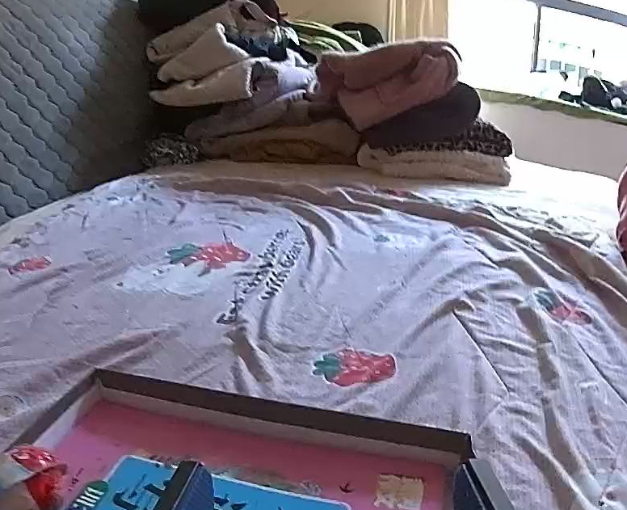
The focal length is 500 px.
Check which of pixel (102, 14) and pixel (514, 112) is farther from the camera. pixel (514, 112)
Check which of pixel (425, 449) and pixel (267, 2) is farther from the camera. pixel (267, 2)
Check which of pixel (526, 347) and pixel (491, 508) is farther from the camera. pixel (526, 347)
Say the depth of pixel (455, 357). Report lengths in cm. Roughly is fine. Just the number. 44
